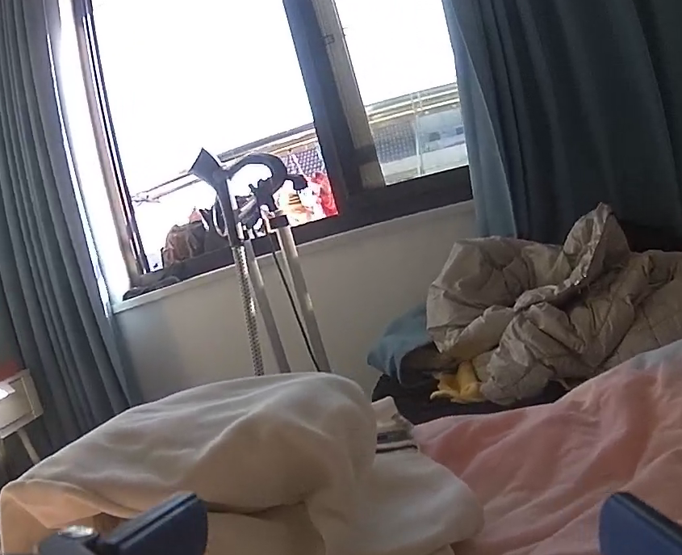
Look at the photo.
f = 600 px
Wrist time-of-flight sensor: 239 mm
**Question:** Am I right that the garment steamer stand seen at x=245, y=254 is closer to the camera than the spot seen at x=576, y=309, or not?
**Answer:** No

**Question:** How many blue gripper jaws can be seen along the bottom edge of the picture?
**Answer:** Two blue gripper jaws are visible along the bottom edge.

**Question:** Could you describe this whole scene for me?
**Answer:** This is a room with a dark-framed window, blue-grey curtains and a stand with metal poles by the sill. A cream cloth lies in front of the gripper beside some pink fabric, and a puffy beige item is heaped on the right. Bright daylight comes in from outside.

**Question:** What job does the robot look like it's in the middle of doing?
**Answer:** It seems to be handling or tidying fabric, perhaps folding the cream-coloured cloth in front of it.

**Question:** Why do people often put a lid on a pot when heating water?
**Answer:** A lid traps heat and steam, so the water boils faster and uses less energy.

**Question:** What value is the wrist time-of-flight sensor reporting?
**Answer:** 239 mm

